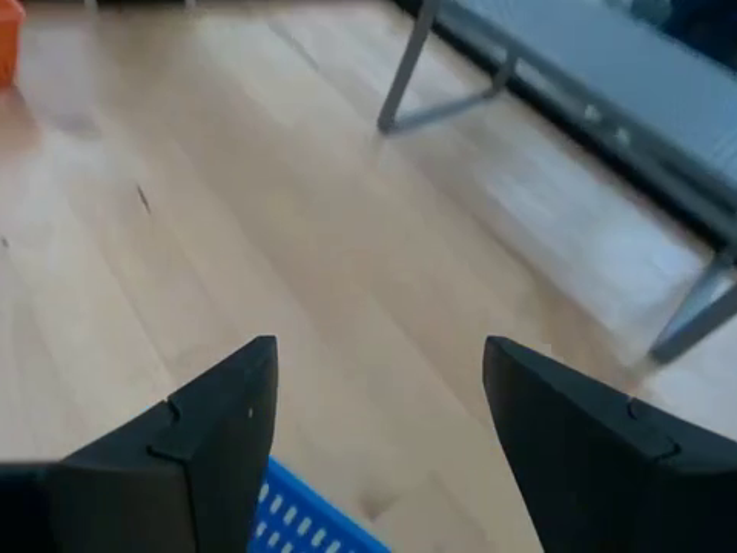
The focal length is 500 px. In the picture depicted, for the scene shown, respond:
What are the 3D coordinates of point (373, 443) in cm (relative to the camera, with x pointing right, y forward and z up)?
(0.3, 27.6, -9.2)

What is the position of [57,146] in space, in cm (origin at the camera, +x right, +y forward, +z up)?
(-22.2, 34.1, 9.3)

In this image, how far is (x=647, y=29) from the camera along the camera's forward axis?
0.476 m

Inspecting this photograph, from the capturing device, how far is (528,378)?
0.289ft

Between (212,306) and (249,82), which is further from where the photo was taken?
(249,82)

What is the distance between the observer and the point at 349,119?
48.1 cm

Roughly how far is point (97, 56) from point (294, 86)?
0.178 metres

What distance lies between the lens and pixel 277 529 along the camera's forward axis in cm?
20.7

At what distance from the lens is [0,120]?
13.38 inches

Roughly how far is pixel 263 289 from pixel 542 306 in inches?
8.51

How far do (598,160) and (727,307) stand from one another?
0.284 m

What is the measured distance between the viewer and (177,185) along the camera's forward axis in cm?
35.4

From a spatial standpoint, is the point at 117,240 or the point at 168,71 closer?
the point at 117,240

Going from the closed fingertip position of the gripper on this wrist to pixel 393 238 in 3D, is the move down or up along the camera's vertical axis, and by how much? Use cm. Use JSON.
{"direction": "up", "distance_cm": 4.7}

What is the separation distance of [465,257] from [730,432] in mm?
224

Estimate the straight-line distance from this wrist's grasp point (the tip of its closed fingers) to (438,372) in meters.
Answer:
0.220

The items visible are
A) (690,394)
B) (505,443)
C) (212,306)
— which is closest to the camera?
(505,443)

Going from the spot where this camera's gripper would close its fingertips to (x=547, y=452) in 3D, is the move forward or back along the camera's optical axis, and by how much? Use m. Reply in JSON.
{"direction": "back", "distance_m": 0.027}

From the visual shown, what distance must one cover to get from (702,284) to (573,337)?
19.0cm

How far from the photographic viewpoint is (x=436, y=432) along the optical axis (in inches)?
11.53

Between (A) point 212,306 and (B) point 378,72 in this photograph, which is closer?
(A) point 212,306

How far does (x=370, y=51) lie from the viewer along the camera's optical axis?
0.593 meters

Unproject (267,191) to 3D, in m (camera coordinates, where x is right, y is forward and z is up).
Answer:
(-0.078, 0.380, 0.066)

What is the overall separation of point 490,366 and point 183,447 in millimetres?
67

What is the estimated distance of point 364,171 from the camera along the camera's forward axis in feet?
1.425

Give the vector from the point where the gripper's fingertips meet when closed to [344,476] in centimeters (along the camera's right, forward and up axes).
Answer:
(-1.7, 14.8, -8.6)

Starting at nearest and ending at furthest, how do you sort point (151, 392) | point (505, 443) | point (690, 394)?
1. point (505, 443)
2. point (151, 392)
3. point (690, 394)
